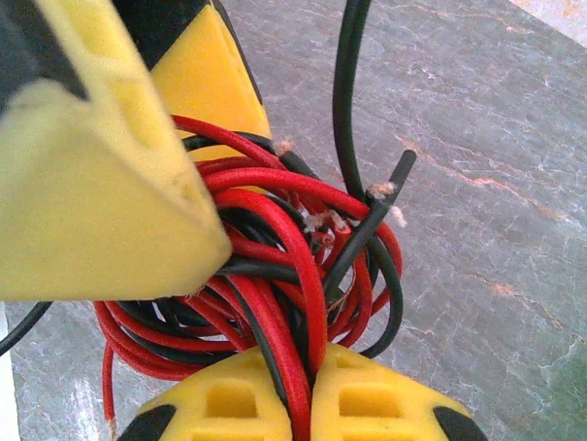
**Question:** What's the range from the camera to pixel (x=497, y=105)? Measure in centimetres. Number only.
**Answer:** 42.1

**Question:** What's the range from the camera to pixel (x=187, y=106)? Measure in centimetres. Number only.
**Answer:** 12.9

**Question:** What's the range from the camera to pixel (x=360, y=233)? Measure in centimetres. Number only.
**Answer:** 8.1

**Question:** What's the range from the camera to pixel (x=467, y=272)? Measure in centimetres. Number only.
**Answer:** 31.0

